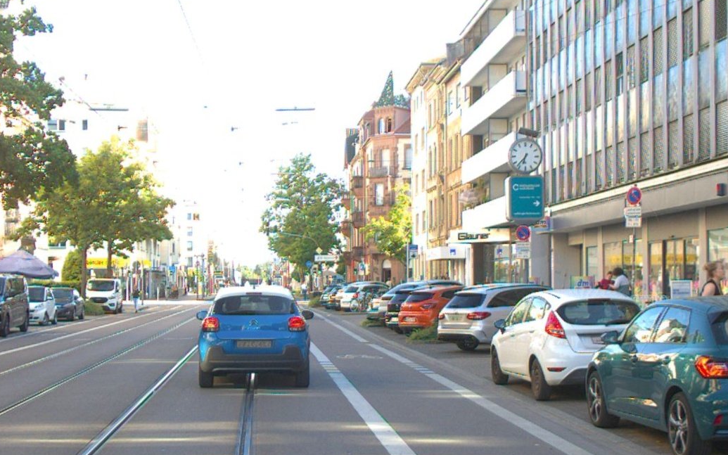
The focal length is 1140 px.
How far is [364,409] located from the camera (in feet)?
45.2

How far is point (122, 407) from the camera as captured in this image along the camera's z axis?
547 inches

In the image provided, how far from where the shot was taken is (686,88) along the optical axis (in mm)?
34400

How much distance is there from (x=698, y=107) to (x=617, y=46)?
8.08 metres

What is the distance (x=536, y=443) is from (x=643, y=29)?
95.7 ft

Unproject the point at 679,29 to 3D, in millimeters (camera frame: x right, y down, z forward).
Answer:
(9322, -5589, 34700)

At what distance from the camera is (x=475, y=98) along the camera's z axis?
68.2 metres

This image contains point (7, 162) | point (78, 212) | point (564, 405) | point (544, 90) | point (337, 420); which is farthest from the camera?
point (78, 212)

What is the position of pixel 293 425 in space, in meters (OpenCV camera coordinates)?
(-0.76, 2.03, 12.16)

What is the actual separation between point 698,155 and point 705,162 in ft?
2.35

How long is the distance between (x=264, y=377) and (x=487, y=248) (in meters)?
50.7

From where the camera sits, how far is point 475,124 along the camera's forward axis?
63925mm

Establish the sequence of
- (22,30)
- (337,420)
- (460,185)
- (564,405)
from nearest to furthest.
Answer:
(337,420) < (564,405) < (22,30) < (460,185)

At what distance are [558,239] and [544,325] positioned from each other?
34.4 metres

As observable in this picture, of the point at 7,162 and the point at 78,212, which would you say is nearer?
the point at 7,162

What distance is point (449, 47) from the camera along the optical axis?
254 feet

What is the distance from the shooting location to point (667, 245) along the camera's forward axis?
3800cm

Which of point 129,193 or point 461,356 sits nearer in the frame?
point 461,356

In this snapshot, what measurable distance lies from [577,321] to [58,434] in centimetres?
719

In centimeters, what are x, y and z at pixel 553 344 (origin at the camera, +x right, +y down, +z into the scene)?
(253, 150, 1536)

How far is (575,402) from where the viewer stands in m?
14.8

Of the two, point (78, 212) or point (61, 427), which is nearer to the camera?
point (61, 427)

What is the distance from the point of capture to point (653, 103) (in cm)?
3720
